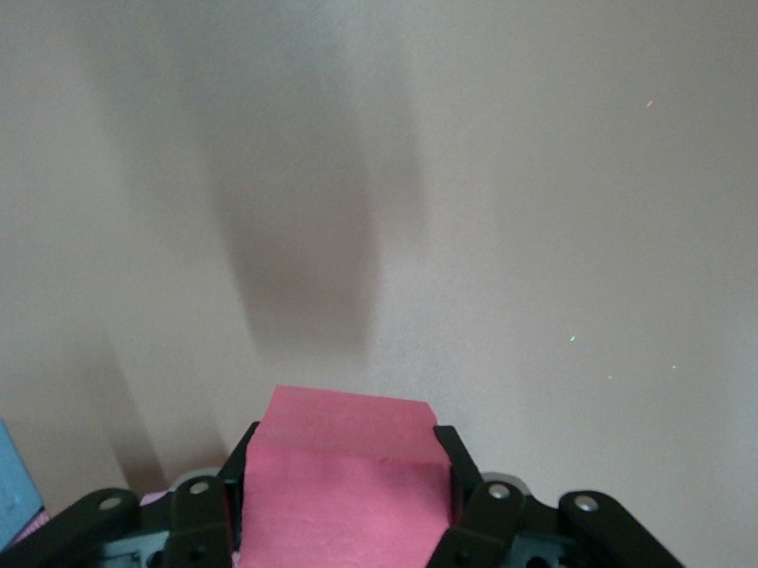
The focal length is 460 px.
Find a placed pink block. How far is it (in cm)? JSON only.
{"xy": [348, 470], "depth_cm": 12.0}
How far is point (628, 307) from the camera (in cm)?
26.5
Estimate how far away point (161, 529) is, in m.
0.091
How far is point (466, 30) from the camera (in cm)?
22.1
